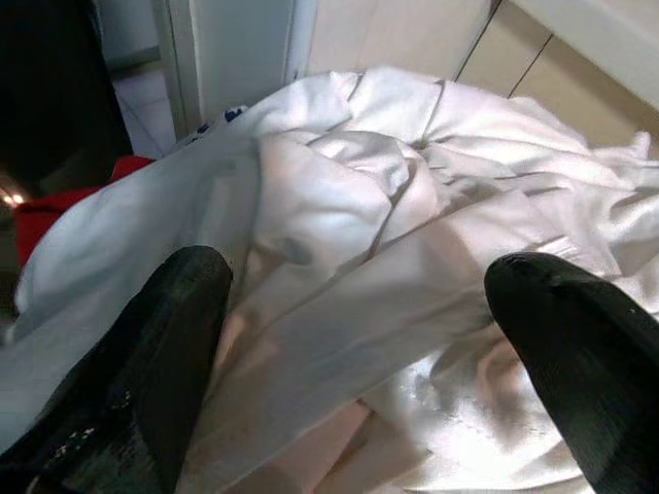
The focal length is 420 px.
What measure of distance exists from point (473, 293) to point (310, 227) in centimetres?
4.8

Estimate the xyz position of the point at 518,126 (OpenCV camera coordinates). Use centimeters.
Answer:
(10.1, -6.0, 21.8)

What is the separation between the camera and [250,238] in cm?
12.1

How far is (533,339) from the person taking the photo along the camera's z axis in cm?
8.4

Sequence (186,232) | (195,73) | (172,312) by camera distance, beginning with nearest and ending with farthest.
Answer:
(172,312), (186,232), (195,73)

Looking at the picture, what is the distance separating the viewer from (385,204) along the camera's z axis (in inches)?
5.24

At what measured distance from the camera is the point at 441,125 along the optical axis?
0.216 metres

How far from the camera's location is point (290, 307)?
103mm

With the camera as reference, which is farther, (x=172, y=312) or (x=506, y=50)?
(x=506, y=50)

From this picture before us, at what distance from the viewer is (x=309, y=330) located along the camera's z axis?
3.76 inches

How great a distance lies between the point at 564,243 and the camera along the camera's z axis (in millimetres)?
136

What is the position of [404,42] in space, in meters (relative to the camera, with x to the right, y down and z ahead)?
(0.064, -0.163, 0.342)

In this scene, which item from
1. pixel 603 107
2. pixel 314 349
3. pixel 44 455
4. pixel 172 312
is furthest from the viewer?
pixel 603 107

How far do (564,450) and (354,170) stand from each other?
96mm

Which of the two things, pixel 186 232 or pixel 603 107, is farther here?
pixel 603 107

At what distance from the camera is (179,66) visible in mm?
411

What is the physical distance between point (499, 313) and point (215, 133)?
185 millimetres

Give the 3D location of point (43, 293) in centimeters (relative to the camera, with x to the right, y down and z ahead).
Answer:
(-13.3, 2.5, 19.6)

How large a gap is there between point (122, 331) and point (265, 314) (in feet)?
0.127

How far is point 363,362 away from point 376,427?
1.3 centimetres

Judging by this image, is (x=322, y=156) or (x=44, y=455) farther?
(x=322, y=156)

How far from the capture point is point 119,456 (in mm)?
56
